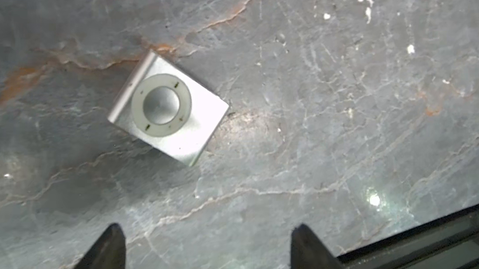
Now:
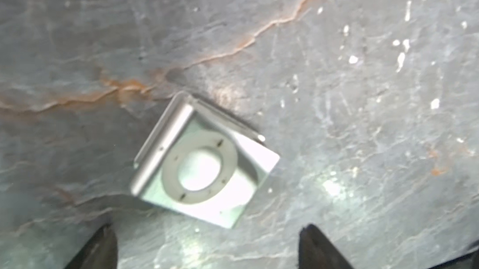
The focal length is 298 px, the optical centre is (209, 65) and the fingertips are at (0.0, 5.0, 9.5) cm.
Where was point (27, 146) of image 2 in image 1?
[98, 94]
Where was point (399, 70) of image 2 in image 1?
[369, 21]
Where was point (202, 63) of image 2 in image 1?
[210, 27]
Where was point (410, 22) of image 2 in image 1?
out of view
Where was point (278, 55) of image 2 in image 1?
[265, 17]
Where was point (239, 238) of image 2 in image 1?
[260, 173]
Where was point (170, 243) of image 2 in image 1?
[205, 176]
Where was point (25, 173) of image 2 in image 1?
[98, 115]
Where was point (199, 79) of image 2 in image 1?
[209, 39]
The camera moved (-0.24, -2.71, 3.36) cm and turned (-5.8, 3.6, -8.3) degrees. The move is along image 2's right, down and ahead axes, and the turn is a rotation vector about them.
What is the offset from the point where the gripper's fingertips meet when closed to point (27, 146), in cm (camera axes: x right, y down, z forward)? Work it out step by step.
Match in image 1: (98, 94)
Lens distortion: small
Without the rotation = (98, 94) rotated by (5.8, -3.6, 8.3) degrees = (76, 46)
Shift in y = 46 - 146 = -100 px
Pixels from centre = 46 - 65 = -19 px
Depth = (focal length × move down - pixels from centre × move ahead) / shift = (298 × (-2.71) - (-19) × 3.36) / (-100) = (-807.58 - (-63.84)) / (-100) = -743.74 / (-100) = 7.4 cm
Right of the camera = (x - centre x) × depth / focal length = (27 - 209) × 7.4 / 298 = -4.5 cm
Down from the camera = (y - centre y) × depth / focal length = (146 - 65) × 7.4 / 298 = 2.0 cm
From the fingertips = (right, down, depth) - fingertips = (-4.5, 2.0, 7.4) - (0.0, 5.0, 9.5) = (-4.5, -3.0, -2.1) cm
Between the fingers? no
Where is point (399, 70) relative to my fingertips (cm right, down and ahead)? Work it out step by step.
Match in image 1: (369, 21)
Lens distortion: small
Without the rotation = (369, 21) rotated by (5.8, -3.6, 8.3) degrees = (355, 14)
Shift in y = 14 - 70 = -56 px
Pixels from centre = 14 - 65 = -51 px
Depth = (focal length × move down - pixels from centre × move ahead) / shift = (298 × (-2.71) - (-51) × 3.36) / (-56) = (-807.58 - (-171.36)) / (-56) = -636.22 / (-56) = 11.4 cm
Right of the camera = (x - centre x) × depth / focal length = (399 - 209) × 11.4 / 298 = 7.3 cm
Down from the camera = (y - centre y) × depth / focal length = (70 - 65) × 11.4 / 298 = 0.2 cm
From the fingertips = (right, down, depth) - fingertips = (7.3, 0.2, 11.4) - (0.0, 5.0, 9.5) = (7.3, -4.8, 1.9) cm
Between the fingers? no
